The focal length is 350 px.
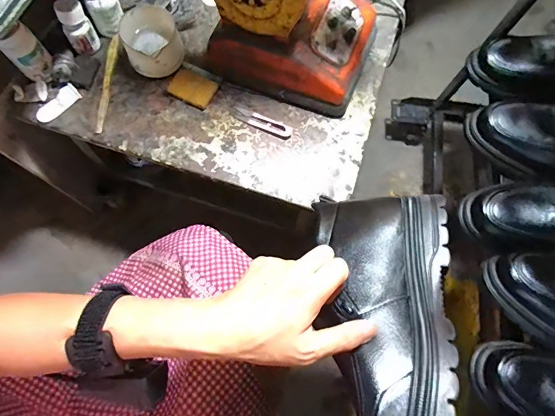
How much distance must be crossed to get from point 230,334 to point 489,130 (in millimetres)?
517

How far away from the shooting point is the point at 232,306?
0.275 metres

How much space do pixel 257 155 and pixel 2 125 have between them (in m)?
0.417

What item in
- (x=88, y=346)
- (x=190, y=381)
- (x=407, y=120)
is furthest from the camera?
(x=407, y=120)

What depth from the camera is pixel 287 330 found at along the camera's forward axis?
0.258 m

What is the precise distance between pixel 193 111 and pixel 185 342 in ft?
1.297

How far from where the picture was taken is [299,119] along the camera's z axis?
558 millimetres

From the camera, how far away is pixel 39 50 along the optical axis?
0.502m

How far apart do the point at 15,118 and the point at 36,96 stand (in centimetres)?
5.1

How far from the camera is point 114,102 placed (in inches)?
21.44

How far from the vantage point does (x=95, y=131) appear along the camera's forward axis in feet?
1.730

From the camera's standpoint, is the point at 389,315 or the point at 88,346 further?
the point at 389,315

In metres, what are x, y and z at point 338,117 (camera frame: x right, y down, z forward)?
(0.095, -0.145, 0.560)

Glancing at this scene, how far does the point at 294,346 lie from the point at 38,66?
559 mm

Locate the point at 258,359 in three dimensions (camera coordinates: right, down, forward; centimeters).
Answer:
(-1.5, 11.1, 26.1)

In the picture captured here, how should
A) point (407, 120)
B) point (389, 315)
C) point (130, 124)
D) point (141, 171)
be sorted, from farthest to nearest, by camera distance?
point (407, 120)
point (141, 171)
point (130, 124)
point (389, 315)

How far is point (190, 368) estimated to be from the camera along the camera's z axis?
0.386 metres

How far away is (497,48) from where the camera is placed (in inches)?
22.98

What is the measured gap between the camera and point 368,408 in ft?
0.803

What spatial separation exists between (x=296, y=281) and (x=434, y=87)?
1023mm

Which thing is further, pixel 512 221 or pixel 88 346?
pixel 512 221

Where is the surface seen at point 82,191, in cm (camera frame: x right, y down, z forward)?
(-43.7, -3.8, 76.3)

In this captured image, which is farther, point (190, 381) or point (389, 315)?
point (190, 381)
